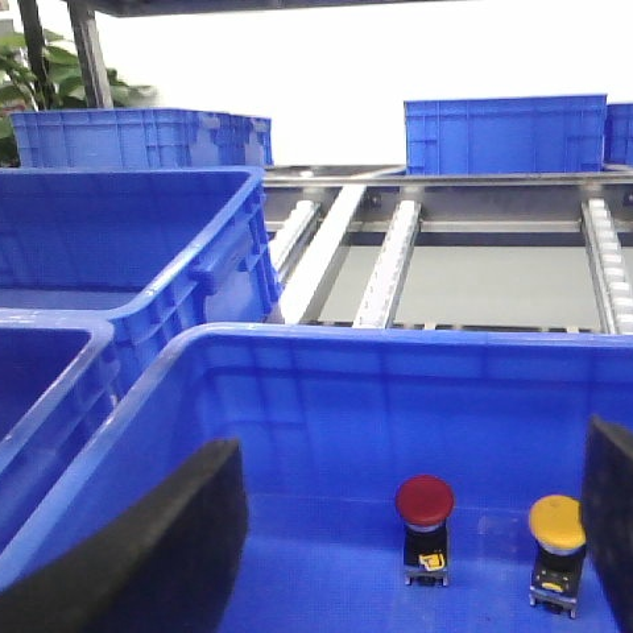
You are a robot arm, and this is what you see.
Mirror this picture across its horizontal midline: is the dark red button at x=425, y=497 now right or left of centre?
right
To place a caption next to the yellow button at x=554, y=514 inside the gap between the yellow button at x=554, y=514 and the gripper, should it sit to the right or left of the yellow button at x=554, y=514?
left
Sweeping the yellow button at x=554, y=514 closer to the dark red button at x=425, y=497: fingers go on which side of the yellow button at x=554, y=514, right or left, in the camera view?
right
